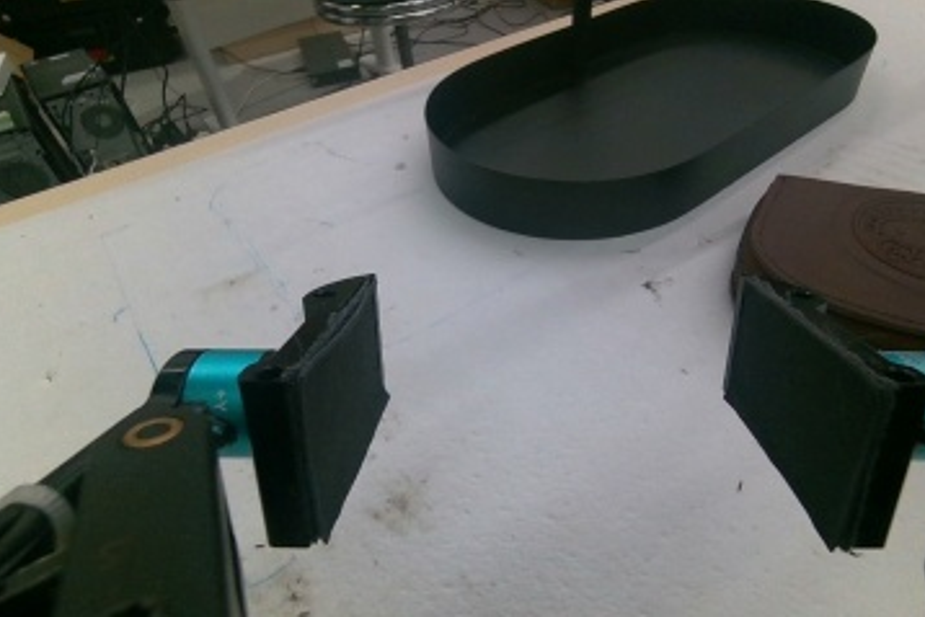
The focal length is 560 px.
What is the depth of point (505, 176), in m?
0.238
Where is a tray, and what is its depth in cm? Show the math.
Pixel: (603, 122)
Edge pixels: (427, 117), (828, 117)
Apparent size = 828 − 427 = 401 px
Real size ≈ 21.9 cm
Depth = focal length × real size ÷ apparent size = 560 × 21.9 ÷ 401 = 30.6 cm
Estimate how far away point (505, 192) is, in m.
0.243
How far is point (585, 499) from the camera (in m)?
0.163
